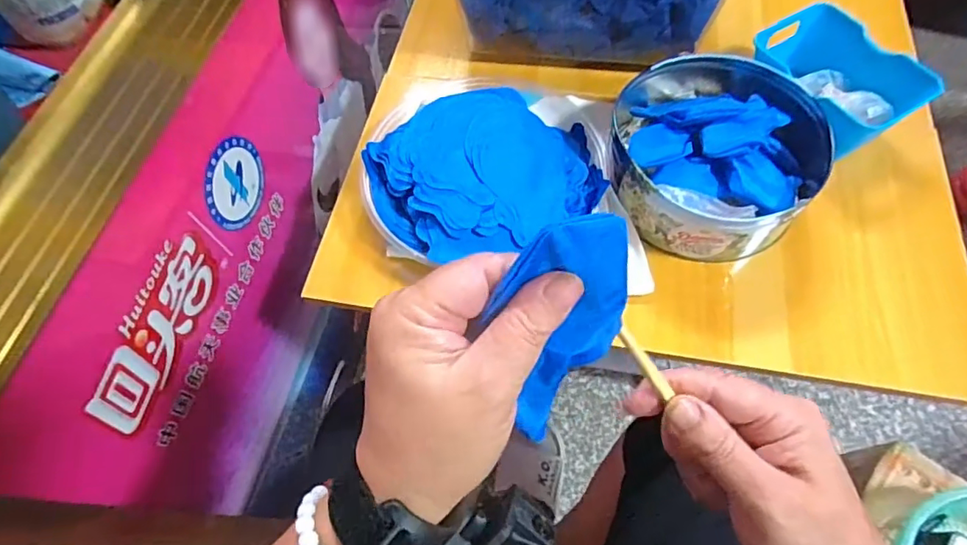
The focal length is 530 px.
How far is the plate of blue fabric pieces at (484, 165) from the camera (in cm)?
54.3
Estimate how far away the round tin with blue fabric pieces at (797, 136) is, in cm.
52.3
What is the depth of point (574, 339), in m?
0.200
